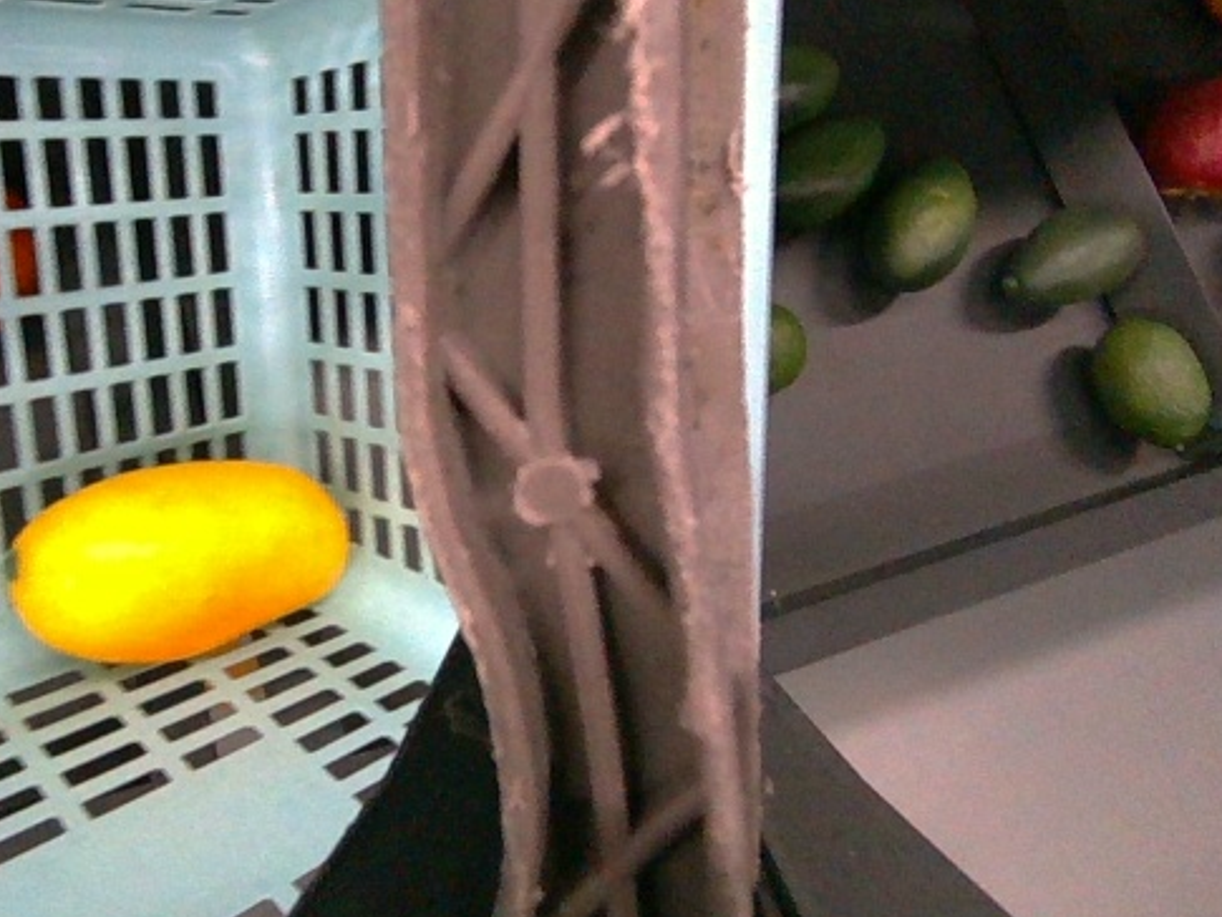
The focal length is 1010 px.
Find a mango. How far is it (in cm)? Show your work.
Position in the image: (180, 555)
Endpoints: (10, 595), (349, 527)
Apparent span = √((349 - 10)² + (595 - 527)²) = 346 px
True span ≈ 10.3 cm
Distance = focal length · true span / apparent span = 1010 · 10.3 / 346 = 30.1 cm
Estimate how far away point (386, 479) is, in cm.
33.2
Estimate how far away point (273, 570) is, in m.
0.310
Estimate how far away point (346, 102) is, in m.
0.323
